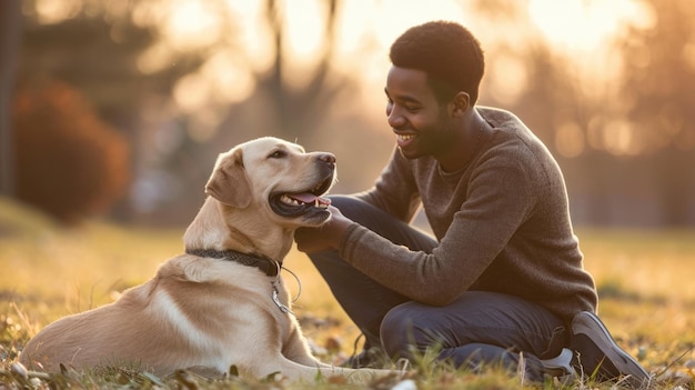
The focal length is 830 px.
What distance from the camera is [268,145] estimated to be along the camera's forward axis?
4617 millimetres

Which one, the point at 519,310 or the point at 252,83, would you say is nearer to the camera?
the point at 519,310

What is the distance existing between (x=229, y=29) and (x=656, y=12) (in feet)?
51.4

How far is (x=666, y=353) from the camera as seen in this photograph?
517 cm

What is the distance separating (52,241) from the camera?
625 inches

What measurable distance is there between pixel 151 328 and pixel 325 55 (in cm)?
2515

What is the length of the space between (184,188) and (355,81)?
13.6 m

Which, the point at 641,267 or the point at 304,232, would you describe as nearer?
the point at 304,232

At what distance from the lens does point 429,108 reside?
407 centimetres

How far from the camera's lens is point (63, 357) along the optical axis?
401cm

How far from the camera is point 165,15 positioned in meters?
26.3

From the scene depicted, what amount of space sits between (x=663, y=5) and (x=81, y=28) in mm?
20326

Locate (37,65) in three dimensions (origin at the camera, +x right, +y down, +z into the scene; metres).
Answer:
(-9.35, -3.91, 25.12)

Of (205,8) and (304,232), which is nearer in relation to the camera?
(304,232)

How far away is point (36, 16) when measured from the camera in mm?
24953

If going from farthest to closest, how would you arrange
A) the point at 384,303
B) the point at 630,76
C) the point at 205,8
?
the point at 630,76 > the point at 205,8 > the point at 384,303

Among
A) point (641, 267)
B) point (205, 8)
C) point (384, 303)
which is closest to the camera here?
point (384, 303)

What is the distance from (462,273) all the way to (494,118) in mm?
922

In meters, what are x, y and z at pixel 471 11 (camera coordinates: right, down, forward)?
(4.11, -6.09, 27.70)

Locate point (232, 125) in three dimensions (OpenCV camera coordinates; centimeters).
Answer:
(-655, -399, 4753)

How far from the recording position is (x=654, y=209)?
4144 cm

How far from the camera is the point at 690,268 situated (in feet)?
46.6

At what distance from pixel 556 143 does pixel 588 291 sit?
34.7 metres
